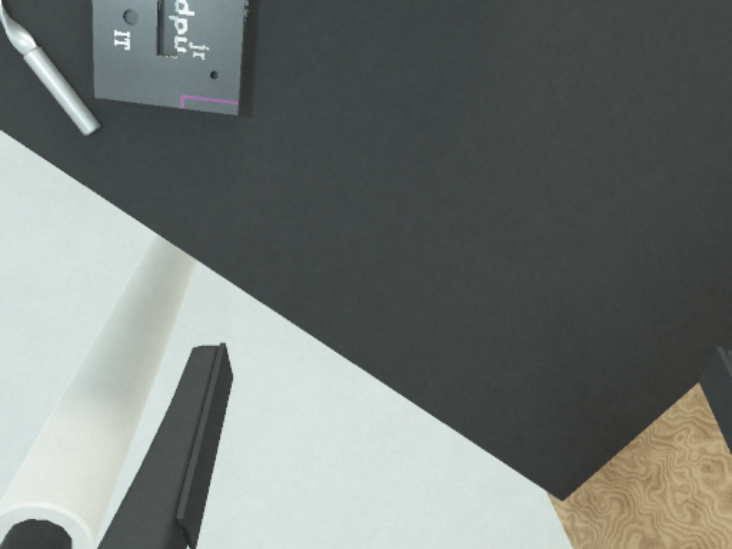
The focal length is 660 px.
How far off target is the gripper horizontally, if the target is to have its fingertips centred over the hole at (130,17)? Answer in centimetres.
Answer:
14.7
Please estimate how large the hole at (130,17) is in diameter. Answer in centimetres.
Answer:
0.9
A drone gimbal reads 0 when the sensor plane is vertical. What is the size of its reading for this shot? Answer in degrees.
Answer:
65
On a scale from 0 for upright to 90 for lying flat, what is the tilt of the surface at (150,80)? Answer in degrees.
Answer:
90
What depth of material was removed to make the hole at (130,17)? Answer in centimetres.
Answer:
0.5
